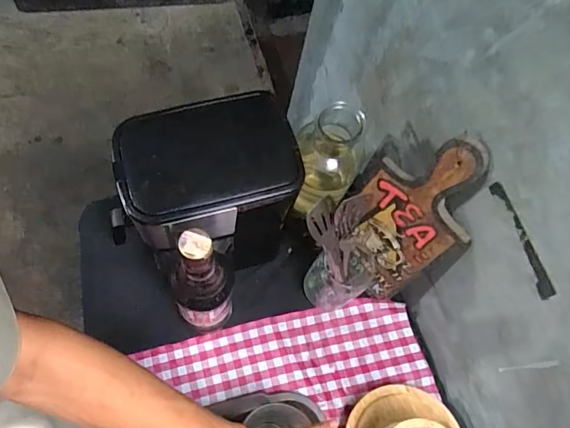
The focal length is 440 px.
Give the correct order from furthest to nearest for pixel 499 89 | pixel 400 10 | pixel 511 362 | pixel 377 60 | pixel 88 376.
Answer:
pixel 377 60, pixel 400 10, pixel 511 362, pixel 499 89, pixel 88 376

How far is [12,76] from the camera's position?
4.593 feet

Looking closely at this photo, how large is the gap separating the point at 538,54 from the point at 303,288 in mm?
403

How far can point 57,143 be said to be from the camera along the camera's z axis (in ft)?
4.672

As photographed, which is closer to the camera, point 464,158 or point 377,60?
point 464,158

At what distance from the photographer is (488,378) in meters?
0.572

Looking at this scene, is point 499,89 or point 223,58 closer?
point 499,89

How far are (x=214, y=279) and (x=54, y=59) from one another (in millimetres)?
1388

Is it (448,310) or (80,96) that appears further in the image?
(80,96)

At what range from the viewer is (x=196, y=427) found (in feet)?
1.291

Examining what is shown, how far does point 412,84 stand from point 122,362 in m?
0.481

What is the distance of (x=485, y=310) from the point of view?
552mm

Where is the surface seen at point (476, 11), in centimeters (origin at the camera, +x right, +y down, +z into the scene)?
(18.5, -19.9, 47.7)

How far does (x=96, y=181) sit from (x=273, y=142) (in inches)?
41.83

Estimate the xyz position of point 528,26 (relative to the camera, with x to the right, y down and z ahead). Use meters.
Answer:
(0.208, -0.162, 0.426)

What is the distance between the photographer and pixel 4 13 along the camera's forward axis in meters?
1.452

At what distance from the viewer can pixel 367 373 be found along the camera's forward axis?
2.138ft

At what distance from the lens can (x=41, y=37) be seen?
1463mm

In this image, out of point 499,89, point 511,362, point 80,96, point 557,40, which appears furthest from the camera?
point 80,96

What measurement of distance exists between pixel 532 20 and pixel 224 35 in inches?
54.21

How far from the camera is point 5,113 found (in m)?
1.387

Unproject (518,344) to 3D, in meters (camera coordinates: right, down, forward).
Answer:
(0.247, 0.141, 0.510)

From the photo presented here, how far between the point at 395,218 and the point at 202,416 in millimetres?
349
